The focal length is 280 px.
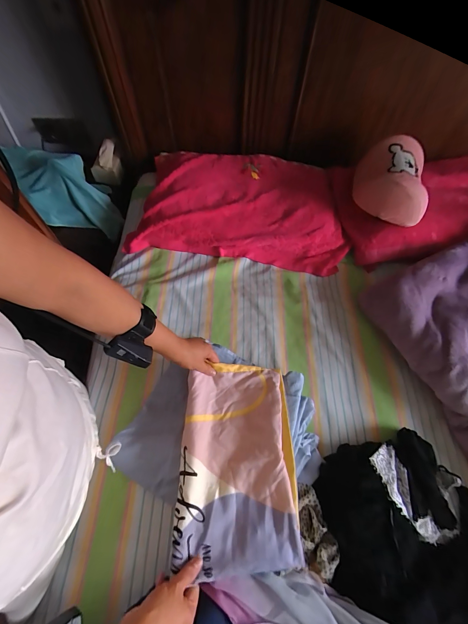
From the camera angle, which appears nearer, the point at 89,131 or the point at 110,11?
the point at 110,11

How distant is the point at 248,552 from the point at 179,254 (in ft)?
2.332

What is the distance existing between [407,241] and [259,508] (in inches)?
30.98

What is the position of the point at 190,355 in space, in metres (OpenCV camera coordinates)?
(-0.085, 0.086, 0.540)

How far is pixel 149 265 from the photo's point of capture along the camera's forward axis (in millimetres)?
814

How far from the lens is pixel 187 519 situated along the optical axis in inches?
18.30

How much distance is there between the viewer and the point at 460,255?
2.426 ft

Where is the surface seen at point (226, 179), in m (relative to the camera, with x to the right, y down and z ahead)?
(-0.026, -0.433, 0.897)

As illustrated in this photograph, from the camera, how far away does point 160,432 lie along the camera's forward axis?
0.578 m

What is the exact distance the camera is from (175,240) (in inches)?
32.34

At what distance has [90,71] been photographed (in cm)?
77.1

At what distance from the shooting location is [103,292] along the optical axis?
0.380 m

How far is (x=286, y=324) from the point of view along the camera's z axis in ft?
2.562

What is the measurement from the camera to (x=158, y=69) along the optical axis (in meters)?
0.763

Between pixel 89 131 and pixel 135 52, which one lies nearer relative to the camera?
pixel 135 52

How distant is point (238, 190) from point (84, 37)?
0.533 metres

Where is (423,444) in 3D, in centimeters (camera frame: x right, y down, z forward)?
(41.4, 29.0, 60.1)

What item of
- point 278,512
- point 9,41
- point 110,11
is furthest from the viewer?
point 9,41

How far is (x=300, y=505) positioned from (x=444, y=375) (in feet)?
1.379

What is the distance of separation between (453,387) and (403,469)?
215mm

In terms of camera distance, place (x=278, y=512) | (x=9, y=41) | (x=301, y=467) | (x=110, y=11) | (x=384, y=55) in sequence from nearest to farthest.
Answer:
(x=278, y=512) → (x=301, y=467) → (x=110, y=11) → (x=384, y=55) → (x=9, y=41)

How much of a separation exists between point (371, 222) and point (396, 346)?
37.3cm

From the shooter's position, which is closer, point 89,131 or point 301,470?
point 301,470
